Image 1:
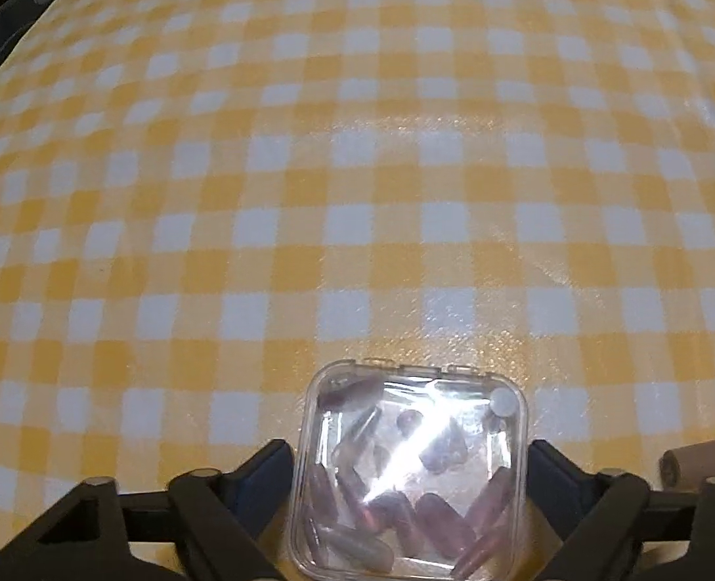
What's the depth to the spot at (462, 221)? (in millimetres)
Approximately 172mm

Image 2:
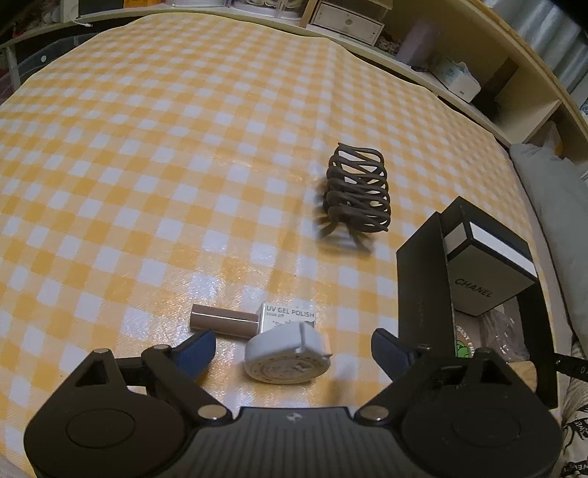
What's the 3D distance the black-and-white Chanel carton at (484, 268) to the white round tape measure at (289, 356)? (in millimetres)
Approximately 170mm

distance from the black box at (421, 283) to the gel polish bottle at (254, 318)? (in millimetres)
Approximately 135mm

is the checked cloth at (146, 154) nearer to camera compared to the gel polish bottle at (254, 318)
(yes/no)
No

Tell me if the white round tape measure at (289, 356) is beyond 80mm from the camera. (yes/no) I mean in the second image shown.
Yes

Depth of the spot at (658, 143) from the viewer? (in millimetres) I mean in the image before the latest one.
Approximately 182mm

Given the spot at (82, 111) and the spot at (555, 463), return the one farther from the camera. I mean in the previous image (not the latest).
The spot at (82, 111)

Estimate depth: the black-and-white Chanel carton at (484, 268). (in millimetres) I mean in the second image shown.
Approximately 183mm

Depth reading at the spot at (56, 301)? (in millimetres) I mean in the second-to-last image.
Approximately 175mm

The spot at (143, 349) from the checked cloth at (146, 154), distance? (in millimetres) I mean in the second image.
Approximately 173mm

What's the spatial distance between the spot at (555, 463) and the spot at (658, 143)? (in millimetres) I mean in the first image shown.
Approximately 158mm

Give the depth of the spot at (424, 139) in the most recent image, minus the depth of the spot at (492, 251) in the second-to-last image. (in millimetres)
212mm

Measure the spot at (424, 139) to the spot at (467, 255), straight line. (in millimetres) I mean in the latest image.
Approximately 299mm

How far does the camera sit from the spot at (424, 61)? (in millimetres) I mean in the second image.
Approximately 513mm

